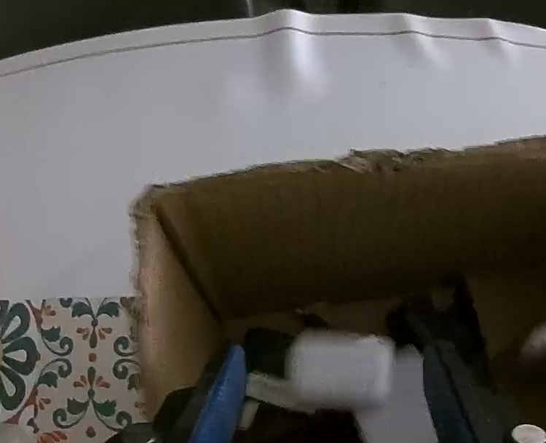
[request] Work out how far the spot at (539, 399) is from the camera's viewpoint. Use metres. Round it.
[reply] Roughly 0.23 m from the viewpoint.
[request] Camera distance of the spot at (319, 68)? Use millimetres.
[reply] Its depth is about 392 mm.
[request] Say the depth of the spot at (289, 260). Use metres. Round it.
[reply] Roughly 0.21 m from the viewpoint.
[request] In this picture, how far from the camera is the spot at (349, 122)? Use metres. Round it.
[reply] I'd say 0.36 m.
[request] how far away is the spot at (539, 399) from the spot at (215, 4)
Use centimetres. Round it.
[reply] About 48 cm.
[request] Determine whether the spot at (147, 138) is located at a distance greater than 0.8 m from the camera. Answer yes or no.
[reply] No
